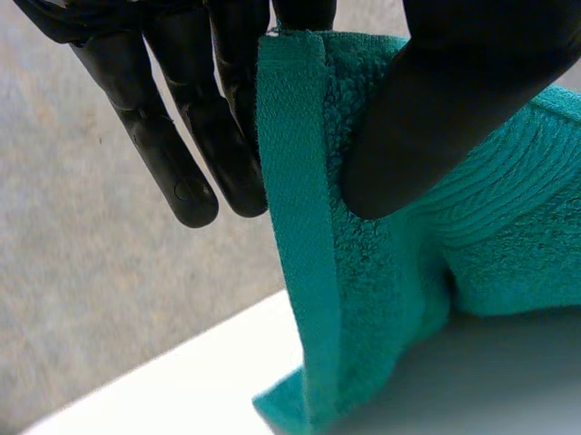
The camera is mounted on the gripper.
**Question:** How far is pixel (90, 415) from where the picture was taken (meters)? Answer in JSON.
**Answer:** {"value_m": 0.512}

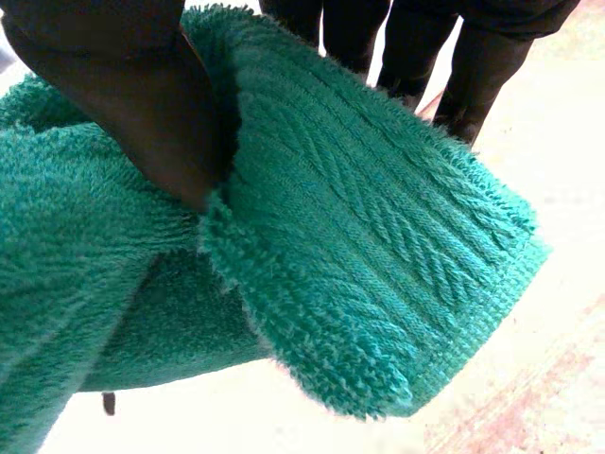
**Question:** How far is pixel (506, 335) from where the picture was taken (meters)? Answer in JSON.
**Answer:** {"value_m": 0.620}

